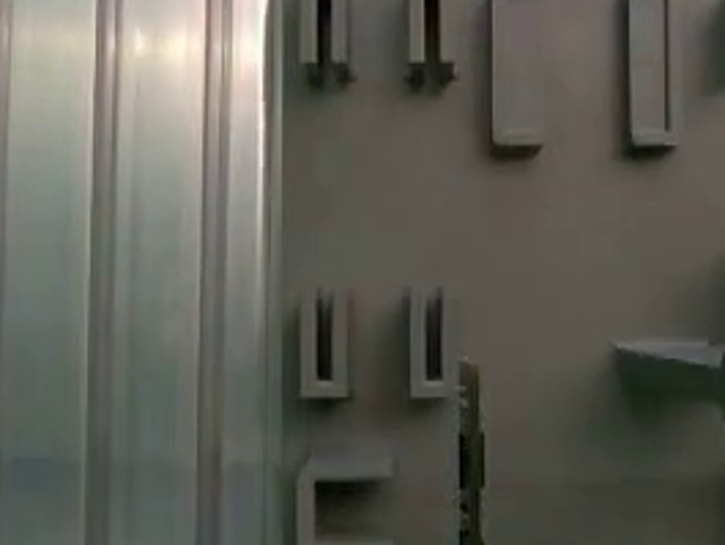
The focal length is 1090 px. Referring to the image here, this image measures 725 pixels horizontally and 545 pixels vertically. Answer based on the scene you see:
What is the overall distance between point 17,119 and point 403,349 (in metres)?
0.16

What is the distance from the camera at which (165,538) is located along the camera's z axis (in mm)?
382

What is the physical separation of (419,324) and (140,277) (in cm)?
10.3

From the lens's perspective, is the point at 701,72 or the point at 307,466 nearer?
the point at 307,466

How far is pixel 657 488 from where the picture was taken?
0.37m

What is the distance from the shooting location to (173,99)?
388 millimetres

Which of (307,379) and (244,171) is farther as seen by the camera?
(244,171)

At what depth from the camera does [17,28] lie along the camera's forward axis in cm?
39.1

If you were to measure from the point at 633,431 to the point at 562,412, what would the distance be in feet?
0.08

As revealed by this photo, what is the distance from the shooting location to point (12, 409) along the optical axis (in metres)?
0.39

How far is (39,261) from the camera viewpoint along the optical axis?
1.270 feet

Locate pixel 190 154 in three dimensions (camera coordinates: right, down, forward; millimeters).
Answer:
(-61, -41, 386)

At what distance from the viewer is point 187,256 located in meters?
0.39

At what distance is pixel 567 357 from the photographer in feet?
1.23

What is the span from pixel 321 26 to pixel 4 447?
7.26 inches

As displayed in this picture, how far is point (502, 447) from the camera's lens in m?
0.37

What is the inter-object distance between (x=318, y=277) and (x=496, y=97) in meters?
0.09

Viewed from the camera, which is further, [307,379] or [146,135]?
[146,135]

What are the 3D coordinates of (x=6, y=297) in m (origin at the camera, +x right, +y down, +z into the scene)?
(-0.125, 0.009, 0.387)

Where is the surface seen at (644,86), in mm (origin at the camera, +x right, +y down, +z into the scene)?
(96, -63, 367)

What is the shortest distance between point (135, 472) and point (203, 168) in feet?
0.36
